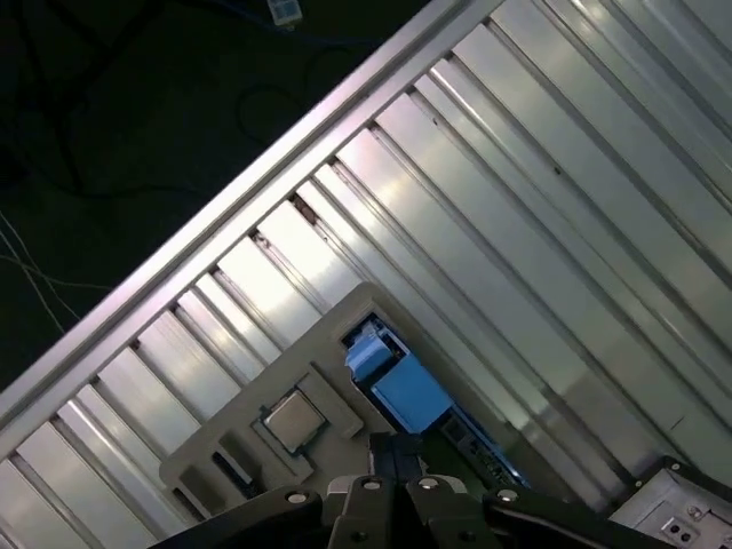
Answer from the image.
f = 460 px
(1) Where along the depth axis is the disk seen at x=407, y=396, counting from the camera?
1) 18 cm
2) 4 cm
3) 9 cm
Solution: 1
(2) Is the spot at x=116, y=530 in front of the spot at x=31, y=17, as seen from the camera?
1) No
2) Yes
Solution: 2
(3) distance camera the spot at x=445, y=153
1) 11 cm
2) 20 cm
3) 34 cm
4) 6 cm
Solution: 3
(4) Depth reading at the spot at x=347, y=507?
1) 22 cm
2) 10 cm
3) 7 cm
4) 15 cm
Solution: 2
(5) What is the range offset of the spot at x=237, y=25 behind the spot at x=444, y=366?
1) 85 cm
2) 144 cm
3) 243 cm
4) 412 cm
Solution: 1
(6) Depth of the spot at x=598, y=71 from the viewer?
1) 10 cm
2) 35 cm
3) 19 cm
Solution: 2
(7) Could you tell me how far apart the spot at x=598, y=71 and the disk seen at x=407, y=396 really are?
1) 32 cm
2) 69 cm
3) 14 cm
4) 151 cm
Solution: 1
